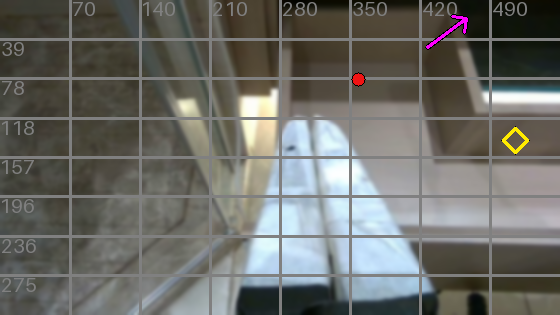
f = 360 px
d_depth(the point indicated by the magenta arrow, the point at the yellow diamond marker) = 25.0 cm.
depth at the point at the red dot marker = 67.1 cm.
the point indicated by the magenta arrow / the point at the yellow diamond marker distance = 38.1 cm.
